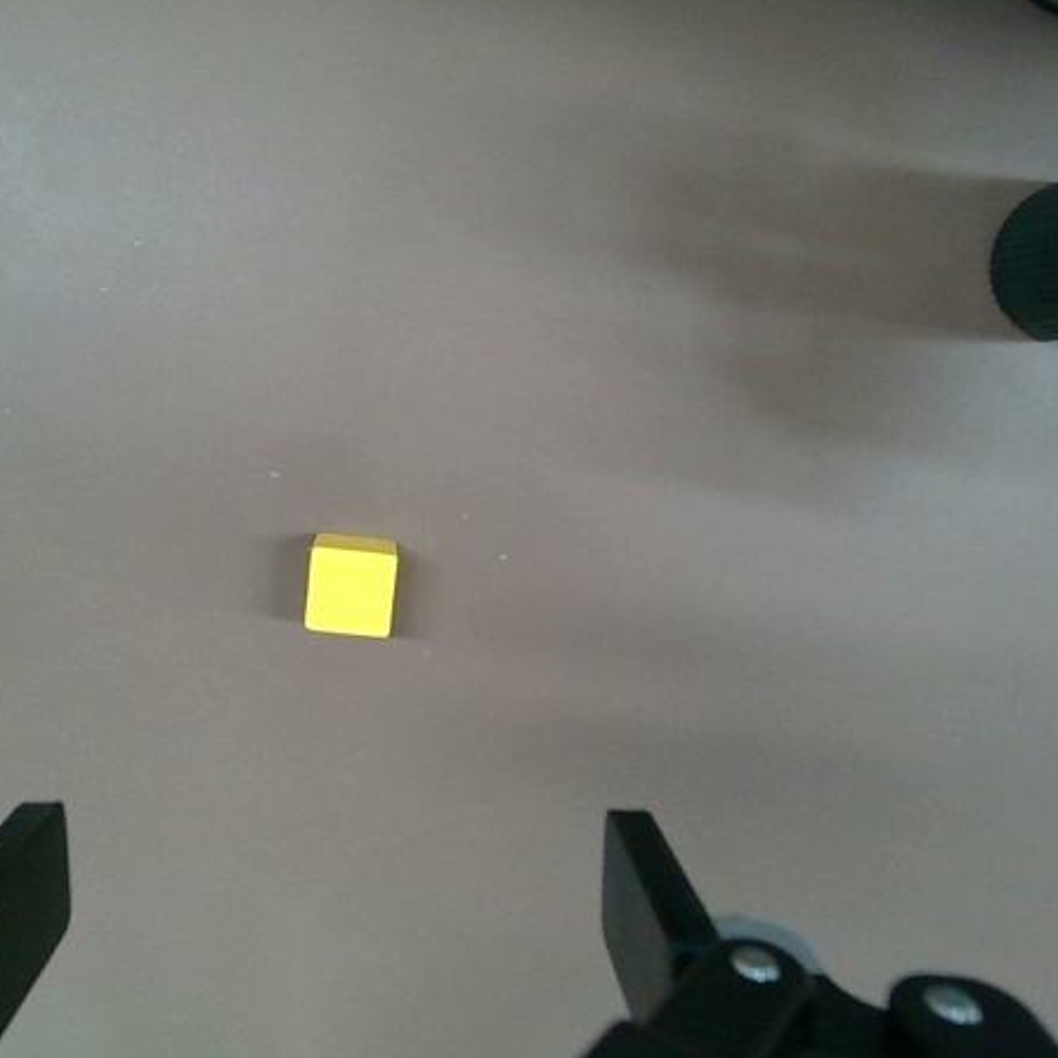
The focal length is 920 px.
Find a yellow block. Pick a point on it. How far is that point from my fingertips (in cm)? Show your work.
Where the fingertips would meet: at (344, 832), depth ≈ 16.4 cm
Yellow block: at (350, 586), depth ≈ 52.6 cm
Ahead = object depth − fingertip depth = 52.6 − 16.4 = 36.2 cm
Right of the fingertips ≈ -2.0 cm
Down from the fingertips ≈ -1.0 cm
Total distance = √(ahead² + right² + down²) = √(36.2² + (-2.0)² + (-1.0)²) = 36.3 cm
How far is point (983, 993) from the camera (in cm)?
9.6
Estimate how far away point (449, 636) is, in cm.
58.2
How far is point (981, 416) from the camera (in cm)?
56.8
